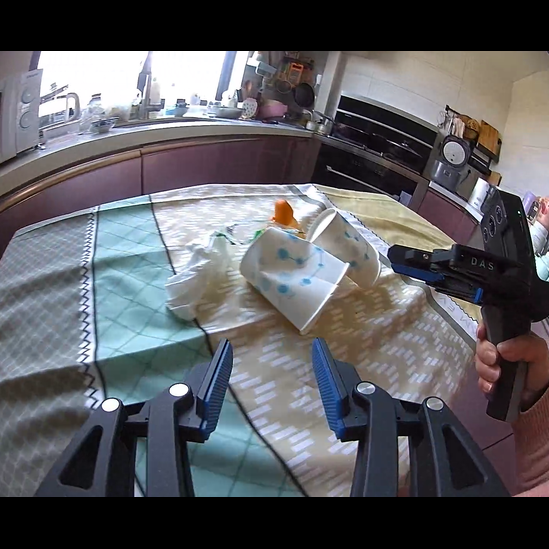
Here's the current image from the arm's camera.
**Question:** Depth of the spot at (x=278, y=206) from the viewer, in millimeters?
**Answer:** about 280 millimeters

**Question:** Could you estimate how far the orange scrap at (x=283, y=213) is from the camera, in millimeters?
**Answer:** about 278 millimeters

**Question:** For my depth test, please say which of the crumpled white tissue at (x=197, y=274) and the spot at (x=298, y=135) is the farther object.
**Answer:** the spot at (x=298, y=135)

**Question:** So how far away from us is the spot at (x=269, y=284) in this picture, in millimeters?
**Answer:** about 184 millimeters

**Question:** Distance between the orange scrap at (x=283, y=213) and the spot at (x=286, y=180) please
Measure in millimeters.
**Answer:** about 1401 millimeters

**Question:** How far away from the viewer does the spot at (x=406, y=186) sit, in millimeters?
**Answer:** about 1439 millimeters

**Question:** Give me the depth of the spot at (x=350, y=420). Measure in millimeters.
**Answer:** about 64 millimeters

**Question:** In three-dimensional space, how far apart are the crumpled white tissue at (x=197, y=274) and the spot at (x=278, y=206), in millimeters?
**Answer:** about 140 millimeters

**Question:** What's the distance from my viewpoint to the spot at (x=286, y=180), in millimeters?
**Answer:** about 1555 millimeters

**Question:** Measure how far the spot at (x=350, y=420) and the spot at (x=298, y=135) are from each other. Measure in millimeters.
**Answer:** about 1615 millimeters

